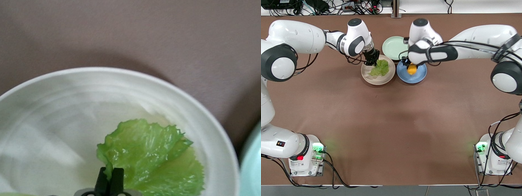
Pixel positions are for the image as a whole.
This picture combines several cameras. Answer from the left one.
What's the depth to the lettuce @ <153, 157>?
17.0 cm
What is the Euclidean distance between the beige plate @ <29, 120> and the lettuce @ <153, 157>?
10.3 cm
What's the distance to the beige plate @ <29, 120> from the camera position?
16.9 cm
Estimate the camera's range to the spot at pixel <27, 22>.
16.0 cm
